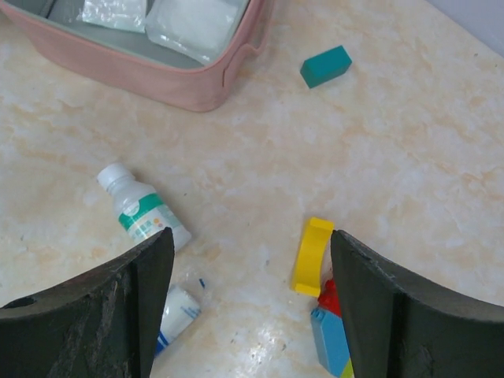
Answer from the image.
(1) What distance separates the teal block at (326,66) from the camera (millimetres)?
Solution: approximately 379 millimetres
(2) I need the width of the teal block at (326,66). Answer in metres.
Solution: approximately 0.029 metres
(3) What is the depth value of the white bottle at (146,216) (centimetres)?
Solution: approximately 30.3 centimetres
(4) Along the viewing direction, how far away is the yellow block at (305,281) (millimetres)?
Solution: approximately 335 millimetres
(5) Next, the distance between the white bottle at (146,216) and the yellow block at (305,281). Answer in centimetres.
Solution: approximately 16.4 centimetres
